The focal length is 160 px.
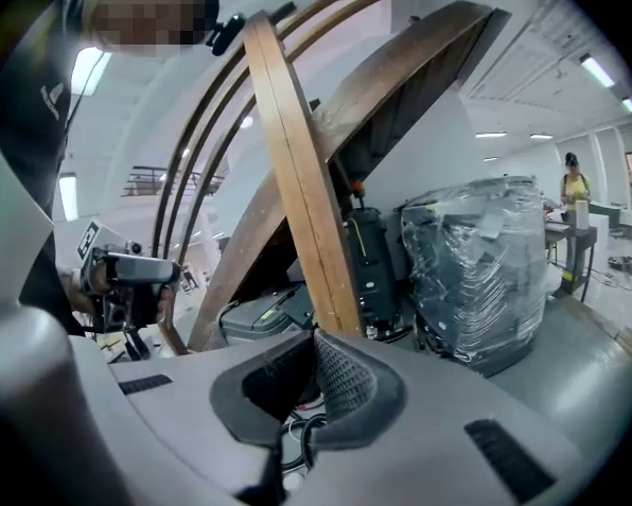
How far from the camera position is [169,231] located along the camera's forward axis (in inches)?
33.94

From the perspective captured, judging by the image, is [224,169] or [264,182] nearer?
[264,182]

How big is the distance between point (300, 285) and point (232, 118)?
988mm

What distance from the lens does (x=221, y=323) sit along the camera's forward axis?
0.835 metres

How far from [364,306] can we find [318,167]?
1093mm

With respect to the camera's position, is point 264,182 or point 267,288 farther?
point 267,288

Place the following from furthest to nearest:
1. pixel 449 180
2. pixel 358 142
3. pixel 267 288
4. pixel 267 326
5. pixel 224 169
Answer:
1. pixel 224 169
2. pixel 449 180
3. pixel 267 288
4. pixel 358 142
5. pixel 267 326

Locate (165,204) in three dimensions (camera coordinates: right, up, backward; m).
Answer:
(-1.074, 0.345, -0.862)

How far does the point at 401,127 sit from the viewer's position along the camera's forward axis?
47.82 inches

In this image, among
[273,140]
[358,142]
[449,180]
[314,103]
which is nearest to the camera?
[273,140]

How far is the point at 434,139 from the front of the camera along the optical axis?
1.454m

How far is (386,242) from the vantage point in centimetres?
119.5

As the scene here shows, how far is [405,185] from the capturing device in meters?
1.695

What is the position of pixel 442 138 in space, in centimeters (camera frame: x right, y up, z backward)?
(158.0, 140.6, -141.6)

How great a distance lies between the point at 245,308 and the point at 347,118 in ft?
3.643

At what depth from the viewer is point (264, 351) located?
0.254 feet

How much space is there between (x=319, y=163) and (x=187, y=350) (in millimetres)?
2304

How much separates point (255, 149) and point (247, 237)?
82.60 inches

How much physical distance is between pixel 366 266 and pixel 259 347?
1.124 m

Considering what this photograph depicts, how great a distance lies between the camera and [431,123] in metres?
1.406

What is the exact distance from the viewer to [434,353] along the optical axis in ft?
2.700

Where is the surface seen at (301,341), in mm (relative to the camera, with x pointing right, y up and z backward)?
(-9, -57, -96)

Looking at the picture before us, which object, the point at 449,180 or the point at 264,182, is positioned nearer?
the point at 264,182
